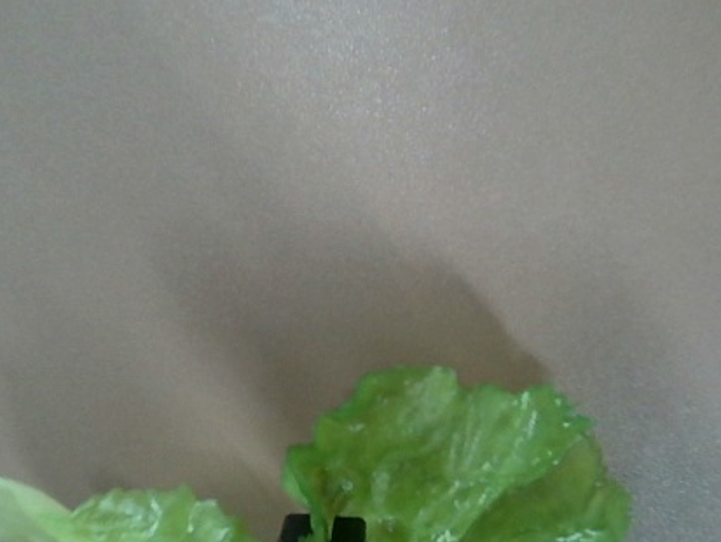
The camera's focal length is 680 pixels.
Operator: What's the z-distance of the spot at (479, 30) from the camera? Answer in cm. A rough figure will do. Say it as you would aloud.
Robot: eighteen centimetres
Operator: What's the range from the camera to the lettuce seen at (465, 483)? Answer in cm. A rough figure will do. Say it as you would aloud.
Robot: sixteen centimetres
Operator: How far into the scene is the spot at (627, 125), counting from the camera? Answer in cm. A rough figure will do. Say it as you would aloud.
Robot: eighteen centimetres
Operator: Let me know the depth of the spot at (229, 485). Answer in cm. A rough figure will do. Say it as you would aloud.
Robot: twenty centimetres
